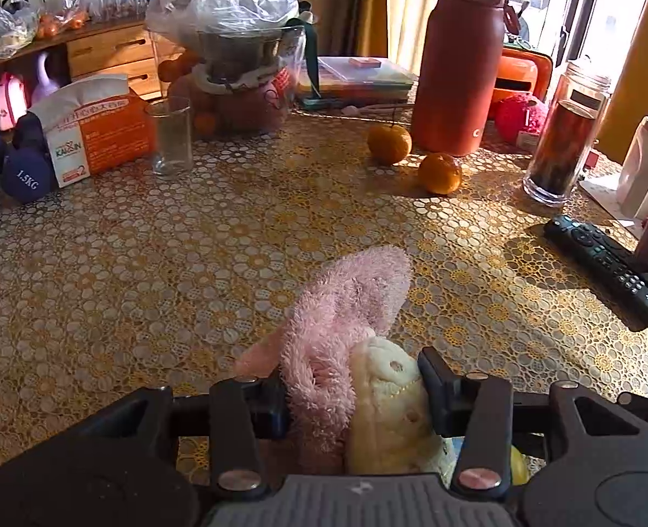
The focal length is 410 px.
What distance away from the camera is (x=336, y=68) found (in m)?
0.600

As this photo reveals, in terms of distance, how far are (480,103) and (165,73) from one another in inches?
16.11

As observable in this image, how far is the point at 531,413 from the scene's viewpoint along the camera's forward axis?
85mm

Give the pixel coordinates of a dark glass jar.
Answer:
[565, 137]

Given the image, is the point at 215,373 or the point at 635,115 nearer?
the point at 215,373

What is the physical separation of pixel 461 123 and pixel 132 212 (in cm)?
39.5

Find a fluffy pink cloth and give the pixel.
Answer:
(343, 313)

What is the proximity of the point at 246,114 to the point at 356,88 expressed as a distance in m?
0.189

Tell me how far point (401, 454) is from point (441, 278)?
25.1cm

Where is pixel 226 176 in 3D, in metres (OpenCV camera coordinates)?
(-0.107, -0.094, 0.430)

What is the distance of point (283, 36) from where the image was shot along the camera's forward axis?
0.445 m

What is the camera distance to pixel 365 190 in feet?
1.400

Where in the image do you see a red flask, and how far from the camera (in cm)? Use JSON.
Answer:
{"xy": [458, 77], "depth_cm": 43.7}

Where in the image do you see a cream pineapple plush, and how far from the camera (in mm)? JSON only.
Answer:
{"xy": [392, 406], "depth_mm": 107}

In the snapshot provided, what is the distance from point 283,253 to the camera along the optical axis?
1.133 ft

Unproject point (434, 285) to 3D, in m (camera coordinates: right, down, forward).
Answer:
(0.091, 0.018, 0.330)

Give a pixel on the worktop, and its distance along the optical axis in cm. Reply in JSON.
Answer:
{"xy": [146, 280], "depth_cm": 31.0}

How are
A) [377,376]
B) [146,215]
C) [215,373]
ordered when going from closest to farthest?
[377,376] < [215,373] < [146,215]

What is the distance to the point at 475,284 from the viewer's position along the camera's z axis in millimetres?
334

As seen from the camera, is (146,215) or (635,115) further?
(635,115)

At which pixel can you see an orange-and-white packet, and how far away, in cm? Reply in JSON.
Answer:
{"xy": [91, 129], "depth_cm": 38.0}

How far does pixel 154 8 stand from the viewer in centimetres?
36.9

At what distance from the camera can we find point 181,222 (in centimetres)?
36.6
